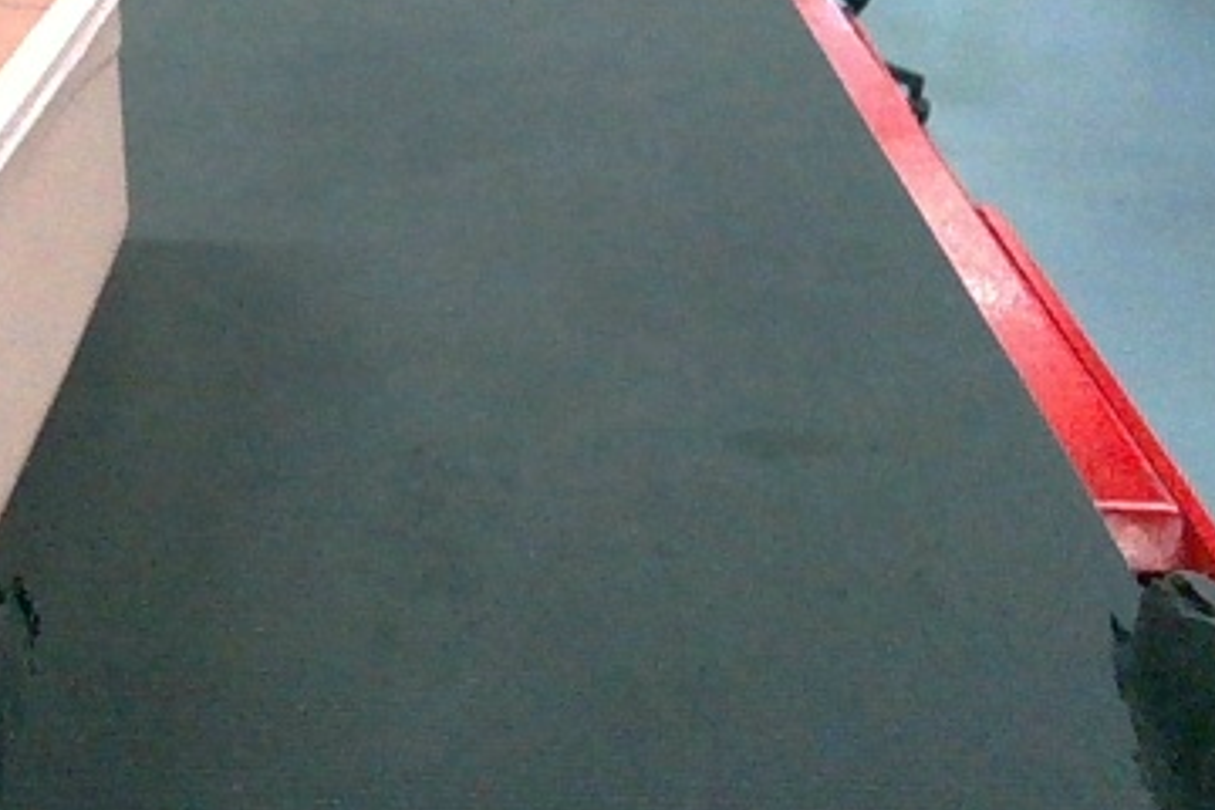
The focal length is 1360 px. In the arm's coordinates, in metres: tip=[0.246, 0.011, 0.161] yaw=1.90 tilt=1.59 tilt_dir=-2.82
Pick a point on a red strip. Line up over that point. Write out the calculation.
Red strip: pixel (1152, 514)
Spot straight below the gripper: below the picture
Error right in the picture ≈ 0.231 m
Error up in the picture ≈ 0.294 m
Picture right, in the arm's axes = (cos(yaw), sin(yaw)) = (cos(1.90), sin(1.90)) = (-0.323, 0.946)
Picture up, in the arm's axes = (-sin(yaw), cos(yaw)) = (-0.946, -0.323)
Move = error right * picture right + error up * picture up = 0.231 * (-0.323, 0.946) + 0.294 * (-0.946, -0.323) = (-0.353, 0.124) m
Goal = tip + move = (0.246, 0.011) + (-0.353, 0.124) = (-0.107, 0.135) m
Length of the move = sqrt((-0.353)^2 + 0.124^2) = 0.374 m
Lined up before the move (within 0.02 m)? 0.374 >= 0.02, so no
